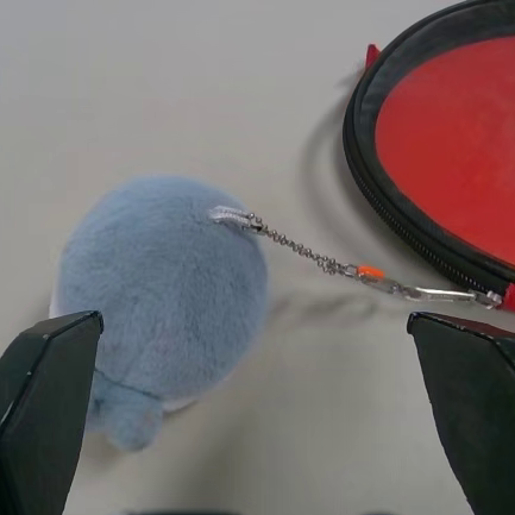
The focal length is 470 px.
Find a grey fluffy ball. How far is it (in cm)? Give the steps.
Position in the image: (162, 286)
Edges: (80, 224), (220, 380)
Size in the image = sqrt((220 - 80)^2 + (380 - 224)^2) = 210 px
True size ≈ 6.1 cm
Depth = focal length * true size / size in the image = 470 * 6.1 / 210 = 13.7 cm
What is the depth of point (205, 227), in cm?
13.4
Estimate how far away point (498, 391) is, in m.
0.07
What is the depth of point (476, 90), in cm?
21.3
